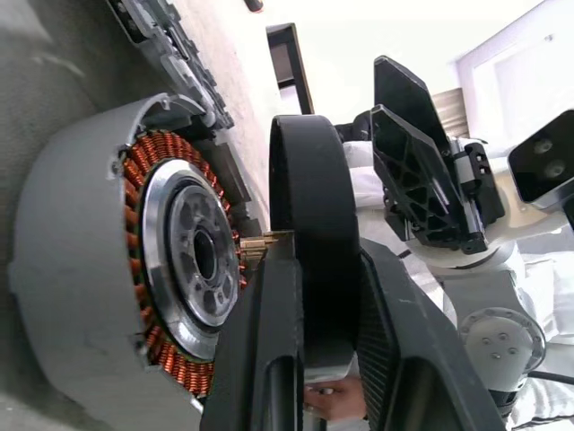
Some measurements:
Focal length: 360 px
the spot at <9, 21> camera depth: 9 cm.
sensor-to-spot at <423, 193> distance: 16 cm.
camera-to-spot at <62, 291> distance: 7 cm.
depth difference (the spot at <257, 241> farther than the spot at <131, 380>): 3 cm.
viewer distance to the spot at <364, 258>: 8 cm.
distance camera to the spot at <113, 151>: 8 cm.
